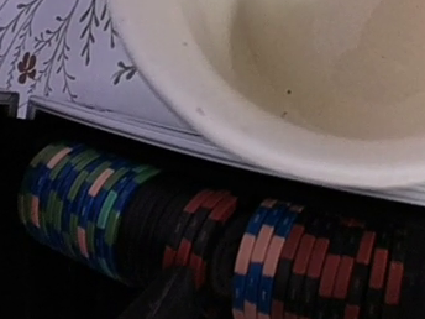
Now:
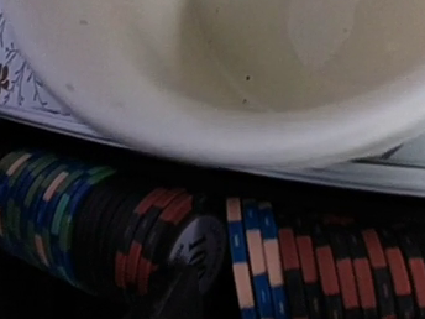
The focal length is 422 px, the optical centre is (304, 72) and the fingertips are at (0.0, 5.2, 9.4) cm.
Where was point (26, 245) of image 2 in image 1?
[66, 237]
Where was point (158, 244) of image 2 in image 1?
[208, 241]
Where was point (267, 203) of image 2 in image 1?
[300, 207]
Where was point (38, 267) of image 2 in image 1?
[73, 258]
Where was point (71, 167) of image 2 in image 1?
[115, 164]
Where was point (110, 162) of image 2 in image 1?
[153, 161]
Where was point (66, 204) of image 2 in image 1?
[113, 200]
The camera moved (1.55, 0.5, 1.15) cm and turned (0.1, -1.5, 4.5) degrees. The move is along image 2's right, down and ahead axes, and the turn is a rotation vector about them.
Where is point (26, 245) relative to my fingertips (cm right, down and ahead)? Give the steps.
In image 1: (66, 237)
Lens distortion: too large to triangulate
Depth ≈ 9.7 cm
Right of the camera ≈ -8.0 cm
Down from the camera ≈ 5.0 cm
From the fingertips = (right, down, depth) - fingertips = (-8.0, 5.0, 9.7) - (0.0, 5.2, 9.4) = (-8.0, -0.2, 0.3) cm
If I closed now, would that point be between the fingertips? no
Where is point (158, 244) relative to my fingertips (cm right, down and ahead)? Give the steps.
In image 1: (208, 241)
Lens distortion: too large to triangulate
Depth ≈ 9.0 cm
Right of the camera ≈ -3.4 cm
Down from the camera ≈ 4.1 cm
From the fingertips = (right, down, depth) - fingertips = (-3.4, 4.1, 9.0) - (0.0, 5.2, 9.4) = (-3.4, -1.1, -0.4) cm
If I closed now, would that point be between the fingertips? maybe
